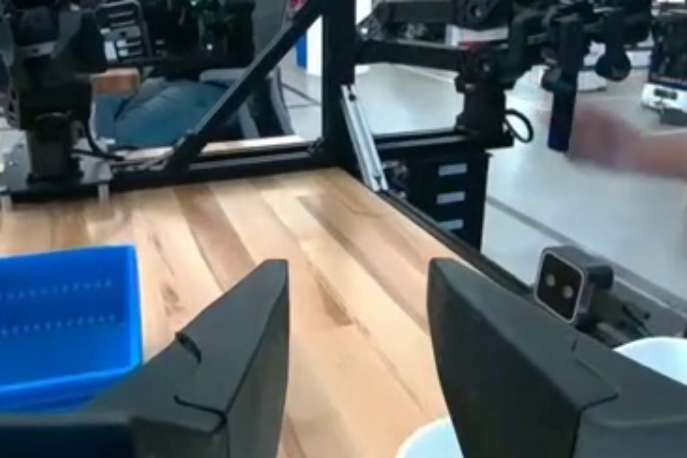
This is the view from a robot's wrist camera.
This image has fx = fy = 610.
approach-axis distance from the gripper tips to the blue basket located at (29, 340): 25.0 cm
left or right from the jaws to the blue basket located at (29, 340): left
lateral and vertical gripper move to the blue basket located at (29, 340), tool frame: 20.1 cm left, 18.3 cm down
